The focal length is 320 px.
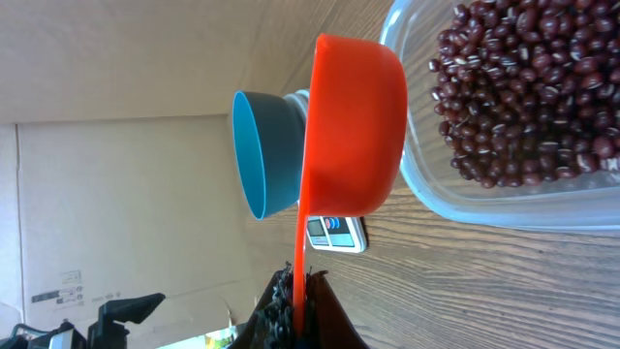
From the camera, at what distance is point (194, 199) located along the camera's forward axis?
3.824 feet

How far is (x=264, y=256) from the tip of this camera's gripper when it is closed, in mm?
851

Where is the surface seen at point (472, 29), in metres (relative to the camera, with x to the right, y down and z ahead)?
(0.082, -0.072, 0.156)

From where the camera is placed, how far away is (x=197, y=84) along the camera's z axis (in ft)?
3.01

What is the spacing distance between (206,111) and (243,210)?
1.294 ft

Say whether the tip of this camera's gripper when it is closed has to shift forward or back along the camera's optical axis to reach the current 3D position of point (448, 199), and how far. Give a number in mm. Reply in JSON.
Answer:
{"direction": "forward", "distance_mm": 57}

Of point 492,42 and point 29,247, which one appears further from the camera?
point 29,247

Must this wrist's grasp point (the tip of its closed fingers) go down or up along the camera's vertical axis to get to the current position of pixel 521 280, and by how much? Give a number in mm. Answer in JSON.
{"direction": "down", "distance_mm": 32}

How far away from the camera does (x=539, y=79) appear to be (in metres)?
0.13

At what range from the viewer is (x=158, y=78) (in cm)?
84.1

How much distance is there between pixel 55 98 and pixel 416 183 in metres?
1.07

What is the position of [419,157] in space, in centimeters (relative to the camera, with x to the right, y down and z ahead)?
(6.0, -0.8, 16.8)

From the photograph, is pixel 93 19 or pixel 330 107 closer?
pixel 330 107

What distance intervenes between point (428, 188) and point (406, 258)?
0.526 feet

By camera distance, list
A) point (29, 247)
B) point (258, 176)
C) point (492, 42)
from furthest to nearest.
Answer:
point (29, 247), point (258, 176), point (492, 42)

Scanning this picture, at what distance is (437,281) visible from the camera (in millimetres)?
265

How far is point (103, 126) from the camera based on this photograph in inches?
43.32

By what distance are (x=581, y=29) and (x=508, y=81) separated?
1.17 inches

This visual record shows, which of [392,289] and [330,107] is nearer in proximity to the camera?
[330,107]

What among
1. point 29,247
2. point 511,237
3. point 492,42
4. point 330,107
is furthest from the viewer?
point 29,247

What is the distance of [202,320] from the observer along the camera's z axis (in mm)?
1114

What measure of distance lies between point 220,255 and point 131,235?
0.31 meters

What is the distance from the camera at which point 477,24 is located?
6.05 inches

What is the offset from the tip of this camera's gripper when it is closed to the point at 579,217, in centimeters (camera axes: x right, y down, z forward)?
(8.4, -2.1, 0.2)

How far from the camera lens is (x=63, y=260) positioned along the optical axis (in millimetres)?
1005

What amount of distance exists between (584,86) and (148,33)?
2.332 feet

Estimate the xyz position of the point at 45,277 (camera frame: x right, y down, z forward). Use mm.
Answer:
(-826, 330, 981)
